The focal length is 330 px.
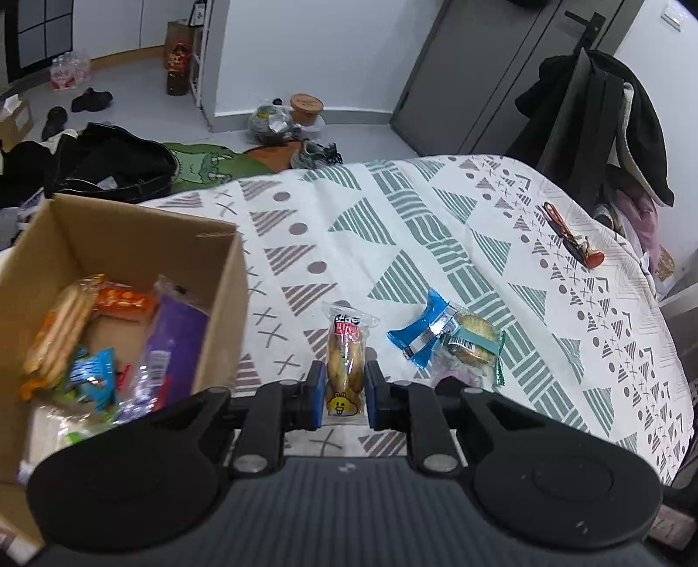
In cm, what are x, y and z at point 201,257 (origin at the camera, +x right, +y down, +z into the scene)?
(-9.2, -2.1, 19.2)

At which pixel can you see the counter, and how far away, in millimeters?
[436,227], 372 millimeters

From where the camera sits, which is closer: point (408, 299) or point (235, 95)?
point (408, 299)

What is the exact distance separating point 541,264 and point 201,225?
1.384 feet

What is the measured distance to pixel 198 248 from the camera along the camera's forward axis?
186 millimetres

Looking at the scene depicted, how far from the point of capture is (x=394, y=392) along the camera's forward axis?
10.4 centimetres

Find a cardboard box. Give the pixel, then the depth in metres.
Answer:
(131,244), 0.182 metres

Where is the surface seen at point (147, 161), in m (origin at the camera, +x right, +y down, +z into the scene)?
(-0.546, -0.353, 0.719)

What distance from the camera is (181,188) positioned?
888 mm

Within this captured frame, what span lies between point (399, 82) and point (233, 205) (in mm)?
1429

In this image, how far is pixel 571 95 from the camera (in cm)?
50.0

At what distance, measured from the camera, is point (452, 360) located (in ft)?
0.889

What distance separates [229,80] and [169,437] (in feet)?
4.164

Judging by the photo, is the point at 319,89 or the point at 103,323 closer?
the point at 103,323

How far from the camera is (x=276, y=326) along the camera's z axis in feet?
0.823

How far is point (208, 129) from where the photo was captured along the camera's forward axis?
1102 millimetres

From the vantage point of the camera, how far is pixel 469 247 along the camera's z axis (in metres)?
0.368

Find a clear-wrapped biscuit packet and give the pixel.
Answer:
(347, 349)

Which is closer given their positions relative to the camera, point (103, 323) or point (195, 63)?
point (103, 323)

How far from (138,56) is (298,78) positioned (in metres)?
1.365
